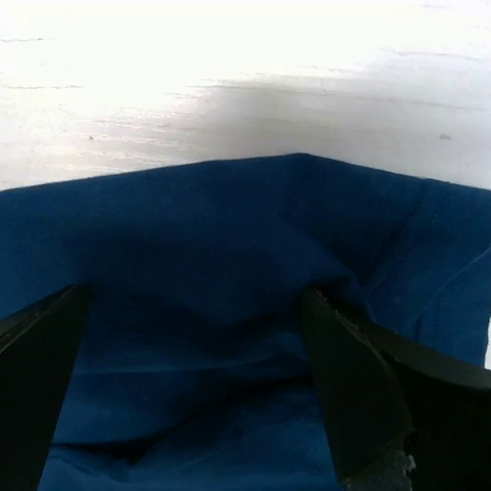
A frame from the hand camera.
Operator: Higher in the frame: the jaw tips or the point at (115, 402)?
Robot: The jaw tips.
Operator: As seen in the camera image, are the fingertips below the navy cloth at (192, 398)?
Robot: No.
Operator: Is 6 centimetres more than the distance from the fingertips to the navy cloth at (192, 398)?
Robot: Yes.
